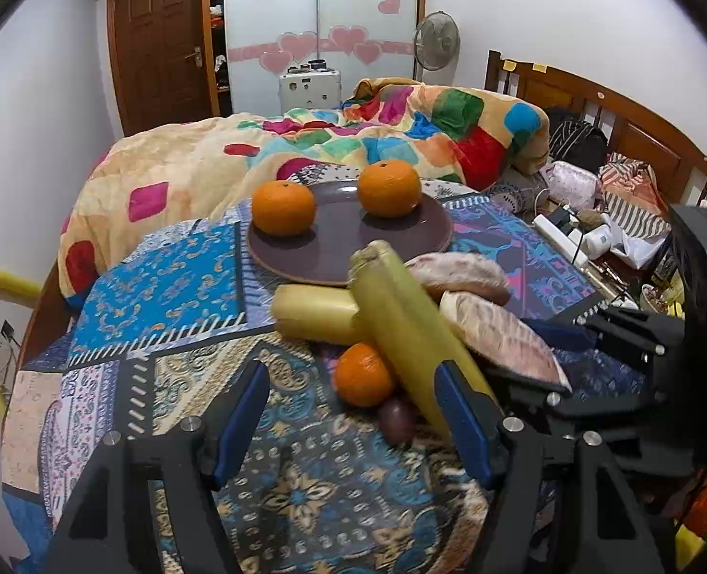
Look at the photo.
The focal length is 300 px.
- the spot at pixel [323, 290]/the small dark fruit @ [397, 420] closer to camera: The small dark fruit @ [397, 420]
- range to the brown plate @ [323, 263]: 0.247 metres
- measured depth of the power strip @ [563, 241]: 0.563 metres
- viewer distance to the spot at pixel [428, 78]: 1.659 metres
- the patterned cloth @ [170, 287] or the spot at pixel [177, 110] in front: The patterned cloth @ [170, 287]
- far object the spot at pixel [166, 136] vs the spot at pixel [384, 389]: The spot at pixel [166, 136]
